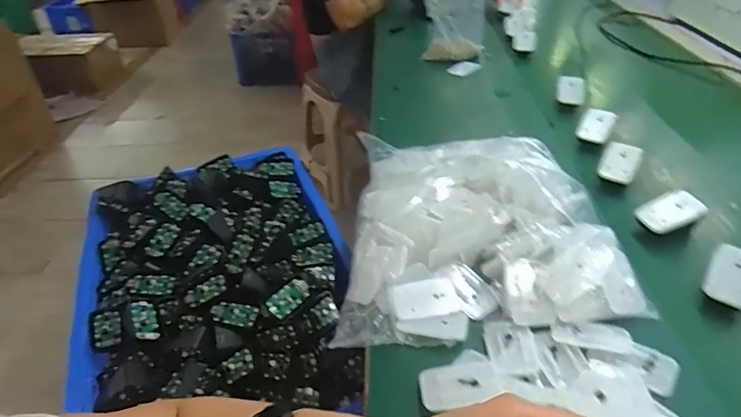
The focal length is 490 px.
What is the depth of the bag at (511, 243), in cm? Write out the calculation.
Edges: (340, 313), (659, 315)
True size: about 37.6 cm
Size in pixels = sqrt((659 - 340)^2 + (315 - 313)^2) = 319 px
Depth = focal length * true size / size in pixels = 490 * 37.6 / 319 = 57.8 cm
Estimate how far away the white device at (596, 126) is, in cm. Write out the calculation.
Edges: (601, 109), (588, 142)
True size: about 5.4 cm
Size in pixels = sqrt((601 - 588)^2 + (142 - 109)^2) = 35 px
Depth = focal length * true size / size in pixels = 490 * 5.4 / 35 = 75.6 cm
